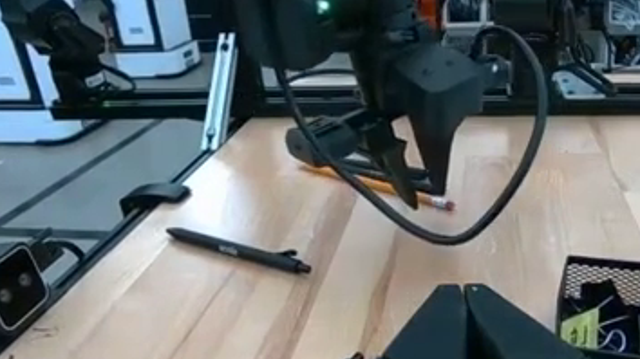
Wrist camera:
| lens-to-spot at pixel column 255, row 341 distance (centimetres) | 36.2 |
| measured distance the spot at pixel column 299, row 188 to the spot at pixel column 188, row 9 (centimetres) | 371.8 |
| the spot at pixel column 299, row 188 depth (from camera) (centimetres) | 55.9 |
